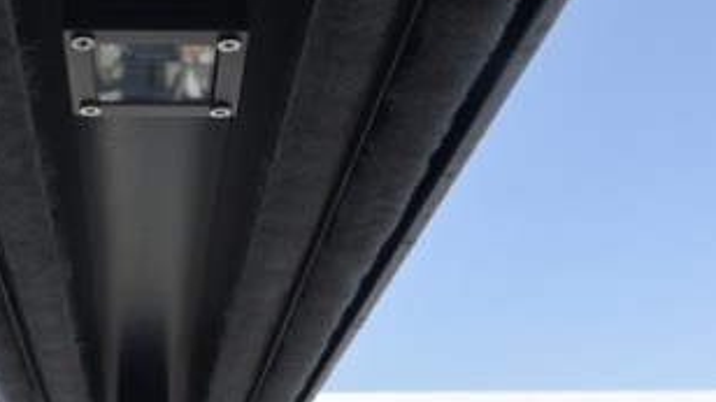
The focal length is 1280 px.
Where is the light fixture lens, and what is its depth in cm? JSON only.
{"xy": [154, 73], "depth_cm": 43.2}
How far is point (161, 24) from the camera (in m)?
0.416
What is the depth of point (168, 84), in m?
0.433
